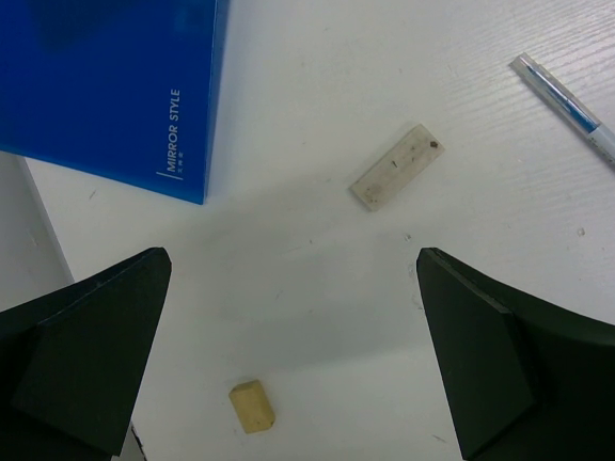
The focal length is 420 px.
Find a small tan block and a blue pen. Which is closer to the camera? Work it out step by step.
Small tan block: pixel (251, 407), depth ≈ 29.1 cm
Blue pen: pixel (583, 125), depth ≈ 21.3 cm
Comparison: 21.3 < 29.1
Closer to the camera: blue pen
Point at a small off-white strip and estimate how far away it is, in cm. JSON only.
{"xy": [396, 167], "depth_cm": 23.5}
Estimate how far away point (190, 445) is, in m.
0.330
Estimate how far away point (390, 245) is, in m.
0.255
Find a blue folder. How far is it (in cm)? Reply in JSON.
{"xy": [92, 56], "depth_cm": 28.4}
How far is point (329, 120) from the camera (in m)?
0.252
